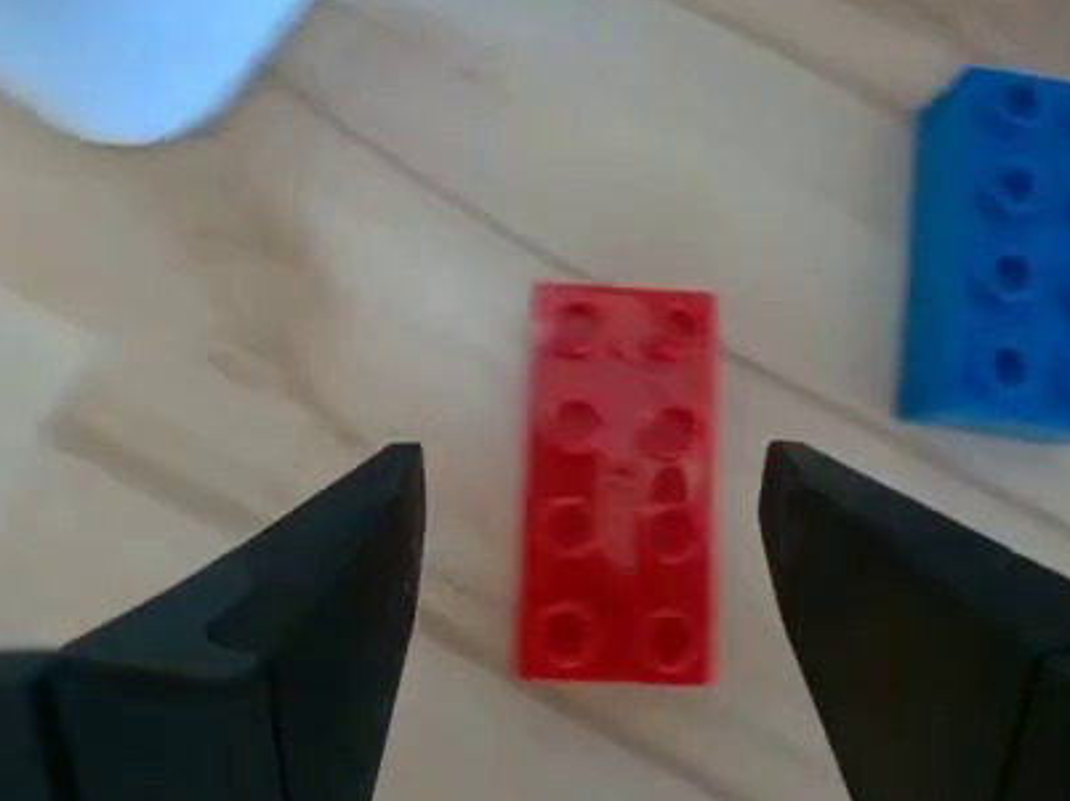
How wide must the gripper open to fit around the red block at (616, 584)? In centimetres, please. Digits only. 2.9
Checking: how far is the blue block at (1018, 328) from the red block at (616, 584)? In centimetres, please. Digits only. 8.1
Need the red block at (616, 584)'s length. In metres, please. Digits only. 0.062
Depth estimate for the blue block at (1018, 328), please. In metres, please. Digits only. 0.145
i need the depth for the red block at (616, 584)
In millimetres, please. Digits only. 135
